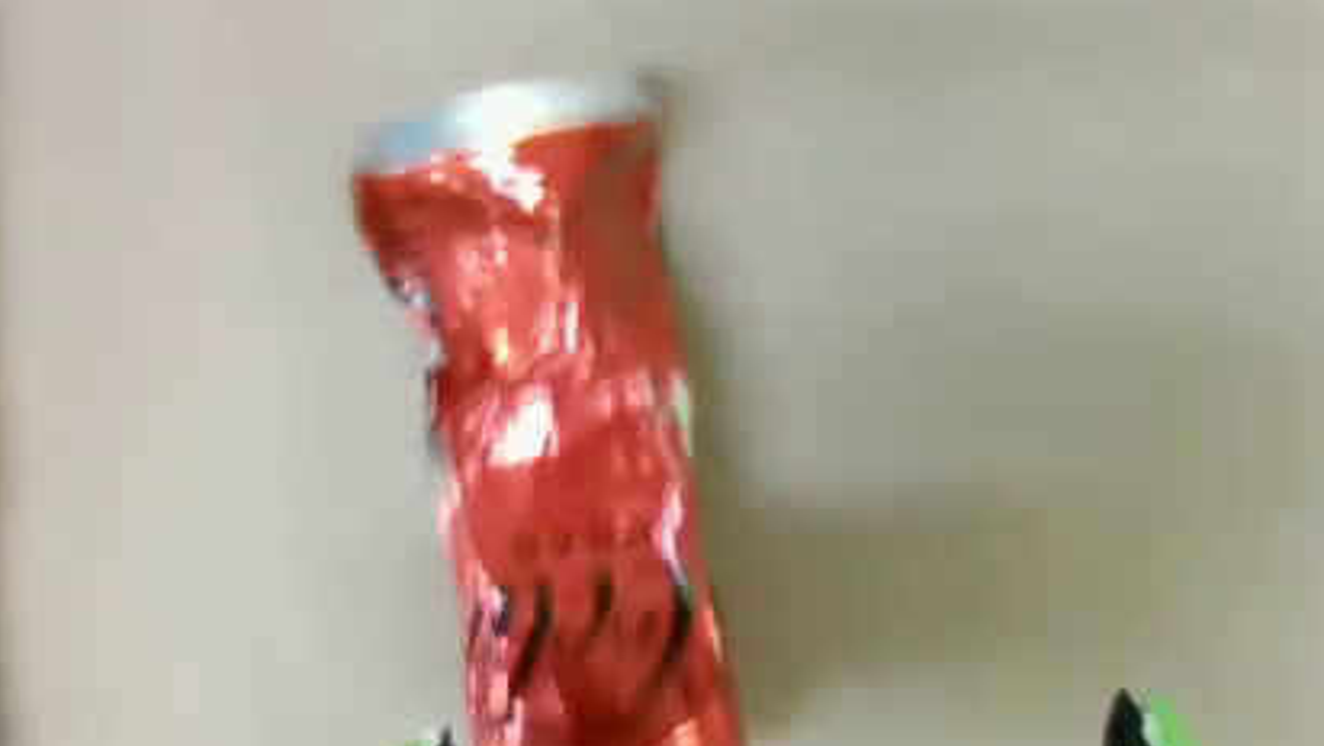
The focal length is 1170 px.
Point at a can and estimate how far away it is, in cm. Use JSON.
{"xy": [563, 651], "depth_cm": 18.7}
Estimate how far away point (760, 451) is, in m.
0.223
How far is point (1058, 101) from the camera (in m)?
0.205
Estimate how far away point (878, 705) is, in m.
0.233
